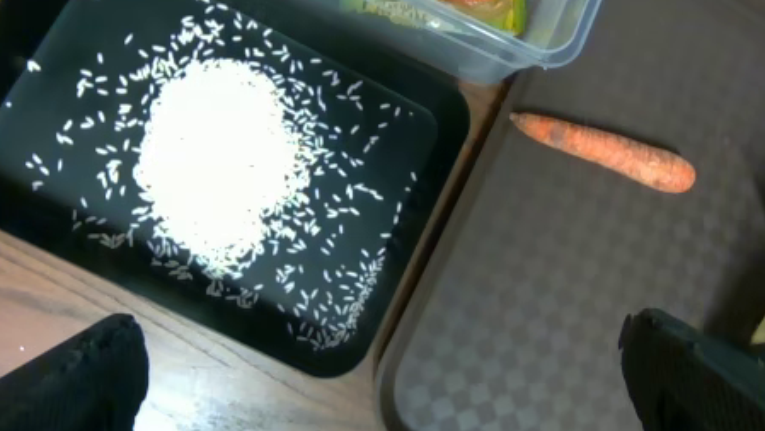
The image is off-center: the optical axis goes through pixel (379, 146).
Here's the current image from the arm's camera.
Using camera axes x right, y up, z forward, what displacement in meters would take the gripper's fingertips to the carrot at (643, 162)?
(0.182, 0.022, 0.286)

